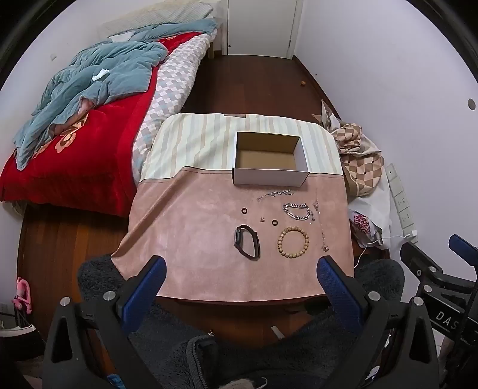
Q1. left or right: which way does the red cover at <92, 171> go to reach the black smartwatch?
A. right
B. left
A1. A

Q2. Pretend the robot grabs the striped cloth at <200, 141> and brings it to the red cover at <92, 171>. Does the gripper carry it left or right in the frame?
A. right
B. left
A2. B

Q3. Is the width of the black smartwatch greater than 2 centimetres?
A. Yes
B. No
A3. A

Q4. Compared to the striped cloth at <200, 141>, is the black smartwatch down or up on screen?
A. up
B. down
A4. B

